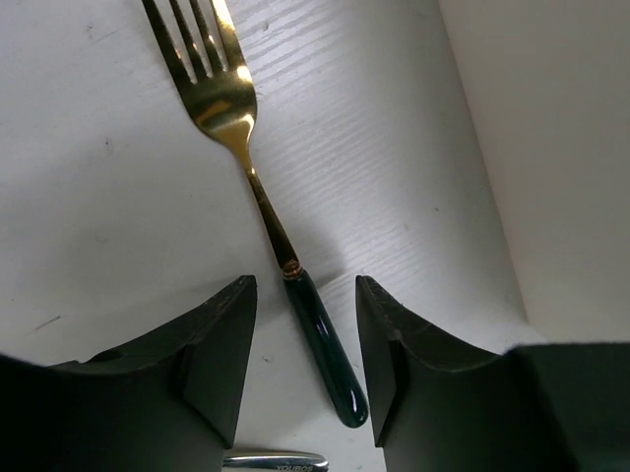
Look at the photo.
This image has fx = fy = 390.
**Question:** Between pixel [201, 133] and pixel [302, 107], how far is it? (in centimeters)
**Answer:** 3.6 centimeters

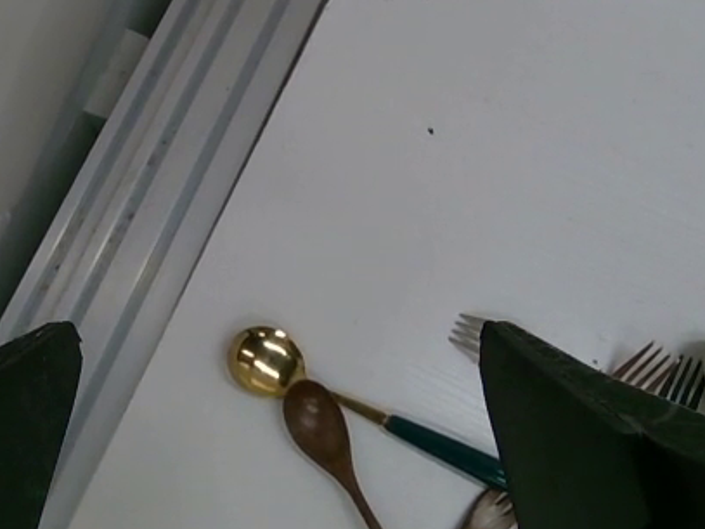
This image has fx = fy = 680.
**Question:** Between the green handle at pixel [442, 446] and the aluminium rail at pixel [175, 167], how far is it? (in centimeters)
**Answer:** 24.0 centimeters

